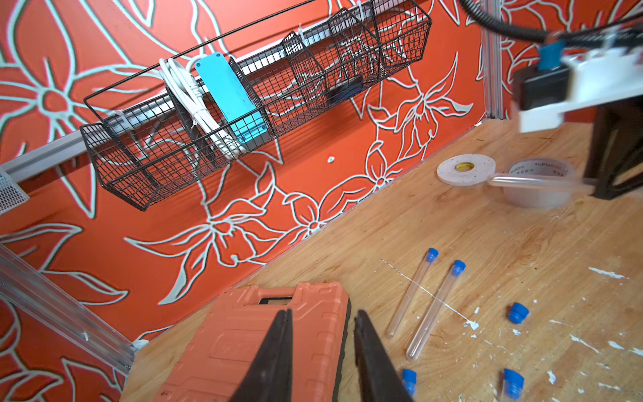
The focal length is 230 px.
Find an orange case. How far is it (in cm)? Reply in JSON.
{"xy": [211, 369], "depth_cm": 32.4}
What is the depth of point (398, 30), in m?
0.546
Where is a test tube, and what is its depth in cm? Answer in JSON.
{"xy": [420, 338], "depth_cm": 30.3}
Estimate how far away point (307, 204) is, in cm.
59.6
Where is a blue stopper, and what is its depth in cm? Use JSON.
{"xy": [519, 313], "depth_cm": 27.2}
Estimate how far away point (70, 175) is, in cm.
38.9
